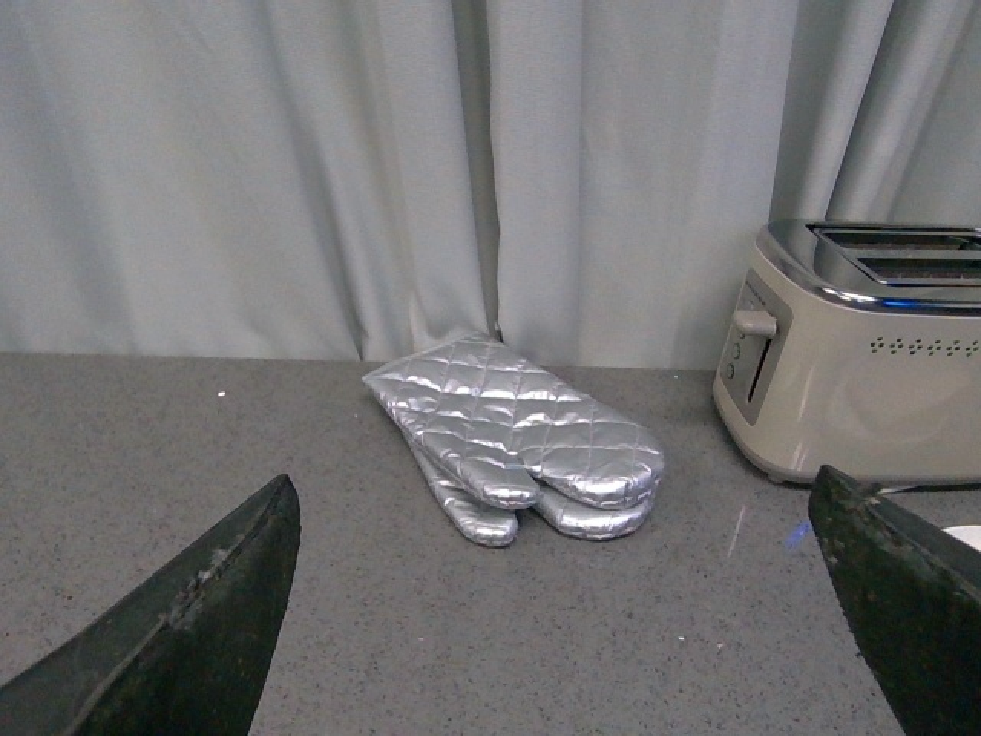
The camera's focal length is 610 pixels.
The TCP must translate sideways to align with the toaster at x=849, y=371, by 0.254 m right.
The approach depth from the fingertips to the toaster at x=849, y=371 is about 0.308 m.
